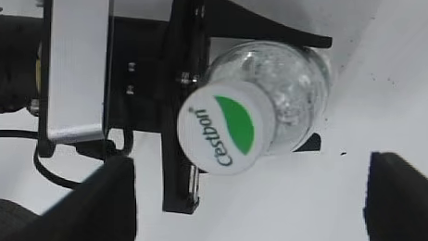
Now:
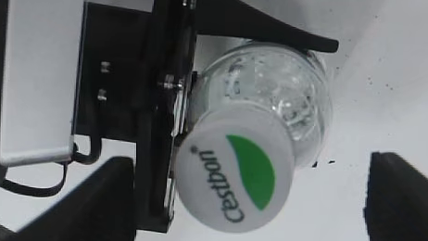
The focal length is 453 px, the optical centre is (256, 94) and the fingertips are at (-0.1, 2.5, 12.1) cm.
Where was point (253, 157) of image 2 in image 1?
[236, 112]
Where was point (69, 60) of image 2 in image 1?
[97, 51]
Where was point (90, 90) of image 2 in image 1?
[120, 87]
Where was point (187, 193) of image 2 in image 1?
[187, 145]
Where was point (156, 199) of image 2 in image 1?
[181, 184]
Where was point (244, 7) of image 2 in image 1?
[246, 12]
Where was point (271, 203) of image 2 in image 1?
[253, 149]
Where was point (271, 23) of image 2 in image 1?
[270, 25]
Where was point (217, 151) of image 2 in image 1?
[208, 110]
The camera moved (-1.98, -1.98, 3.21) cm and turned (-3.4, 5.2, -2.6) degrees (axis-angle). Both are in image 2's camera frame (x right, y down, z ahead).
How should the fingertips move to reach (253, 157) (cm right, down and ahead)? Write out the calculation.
Match in image 1: (236, 112)
Lens distortion: small
With the camera's turn undone = (236, 112) rotated by (3.4, -5.2, 2.6) degrees = (194, 83)
Parallax in y = 83 − 157 = -74 px
Pixels from centre = 83 − 94 = -11 px
Depth = (focal length × move down − pixels from centre × move ahead) ÷ parallax = (453 × (-1.98) − (-11) × 3.21) ÷ (-74) = (-896.94 − (-35.31)) ÷ (-74) = -861.63 ÷ (-74) = 11.6 cm
Right of the camera = (x − centre x) × depth ÷ focal length = (253 − 256) × 11.6 ÷ 453 = -0.1 cm
Down from the camera = (y − centre y) × depth ÷ focal length = (157 − 94) × 11.6 ÷ 453 = 1.6 cm
Offset = (right, down, depth) − fingertips = (-0.1, 1.6, 11.6) − (-0.1, 2.5, 12.1) = (0.0, -0.9, -0.5) cm
Between the fingers? maybe
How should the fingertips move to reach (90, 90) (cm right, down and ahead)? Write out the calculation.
Match in image 1: (120, 87)
Lens distortion: small
With the camera's turn undone = (120, 87) rotated by (3.4, -5.2, 2.6) degrees = (74, 52)
Parallax in y = 52 − 90 = -38 px
Pixels from centre = 52 − 94 = -42 px
Depth = (focal length × move down − pixels from centre × move ahead) ÷ parallax = (453 × (-1.98) − (-42) × 3.21) ÷ (-38) = (-896.94 − (-134.82)) ÷ (-38) = -762.12 ÷ (-38) = 20.1 cm
Right of the camera = (x − centre x) × depth ÷ focal length = (90 − 256) × 20.1 ÷ 453 = -7.4 cm
Down from the camera = (y − centre y) × depth ÷ focal length = (90 − 94) × 20.1 ÷ 453 = -0.2 cm
Offset = (right, down, depth) − fingertips = (-7.4, -0.2, 20.1) − (-0.1, 2.5, 12.1) = (-7.3, -2.7, 8.0) cm
Between the fingers? no
